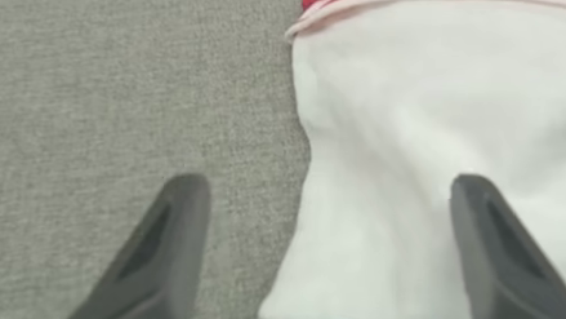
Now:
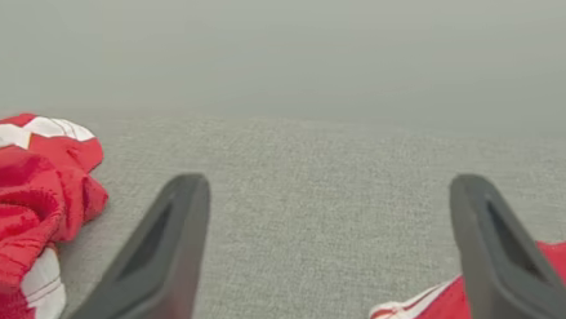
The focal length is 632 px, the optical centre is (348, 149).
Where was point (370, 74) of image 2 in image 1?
out of view
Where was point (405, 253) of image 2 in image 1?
out of view
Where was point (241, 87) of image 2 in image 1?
out of view
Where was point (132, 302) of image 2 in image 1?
on the gripper
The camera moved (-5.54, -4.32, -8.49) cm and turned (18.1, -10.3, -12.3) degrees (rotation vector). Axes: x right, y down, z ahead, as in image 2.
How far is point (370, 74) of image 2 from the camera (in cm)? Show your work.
Same point in image 1: out of view, so can't triangulate
Estimated depth ≈ 73.9 cm
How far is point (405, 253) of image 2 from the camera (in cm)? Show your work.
Same point in image 1: out of view, so can't triangulate
Estimated depth ≈ 31.1 cm
